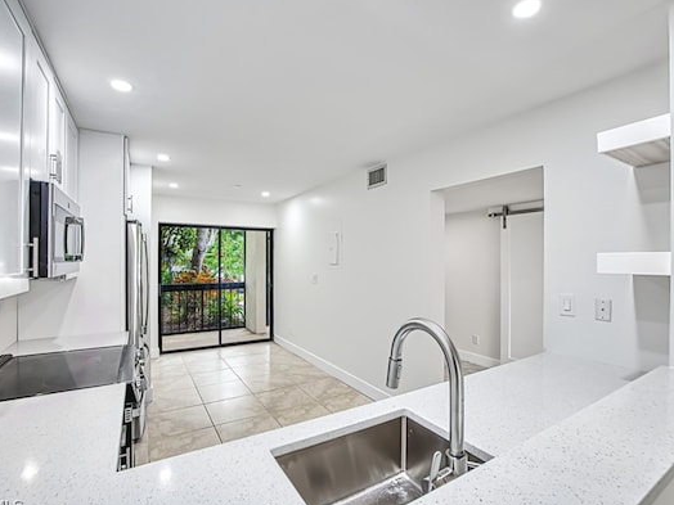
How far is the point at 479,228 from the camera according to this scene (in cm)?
490

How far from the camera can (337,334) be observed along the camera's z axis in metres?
4.51

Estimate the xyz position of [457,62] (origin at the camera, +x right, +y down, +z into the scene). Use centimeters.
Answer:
(61, -96, 182)

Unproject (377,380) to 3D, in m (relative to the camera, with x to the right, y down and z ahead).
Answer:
(0.42, 1.33, 3.79)

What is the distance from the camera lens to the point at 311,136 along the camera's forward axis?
2.99 meters

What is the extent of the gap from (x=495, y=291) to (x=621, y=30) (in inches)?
142

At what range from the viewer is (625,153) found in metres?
1.59

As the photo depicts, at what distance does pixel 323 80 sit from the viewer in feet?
6.67

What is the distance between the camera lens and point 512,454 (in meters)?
0.83

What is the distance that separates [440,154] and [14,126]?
267 cm

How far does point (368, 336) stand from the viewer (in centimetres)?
391

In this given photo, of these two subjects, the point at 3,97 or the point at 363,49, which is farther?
the point at 363,49

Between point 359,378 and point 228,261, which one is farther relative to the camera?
point 228,261

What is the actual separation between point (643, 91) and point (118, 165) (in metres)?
3.50

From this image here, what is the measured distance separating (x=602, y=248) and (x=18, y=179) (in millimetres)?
2692

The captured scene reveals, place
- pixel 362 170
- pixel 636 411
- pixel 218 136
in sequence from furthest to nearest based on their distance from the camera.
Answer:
pixel 362 170 → pixel 218 136 → pixel 636 411

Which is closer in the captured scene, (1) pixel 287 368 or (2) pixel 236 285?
(1) pixel 287 368

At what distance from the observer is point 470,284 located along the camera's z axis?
16.6ft

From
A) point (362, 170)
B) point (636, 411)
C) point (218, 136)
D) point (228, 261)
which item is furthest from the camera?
point (228, 261)

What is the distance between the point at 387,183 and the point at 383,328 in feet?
4.78

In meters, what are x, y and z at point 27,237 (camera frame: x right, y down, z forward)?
(-1.18, -0.06, 1.44)

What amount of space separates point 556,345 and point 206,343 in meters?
5.32

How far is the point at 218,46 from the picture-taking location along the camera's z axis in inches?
67.8
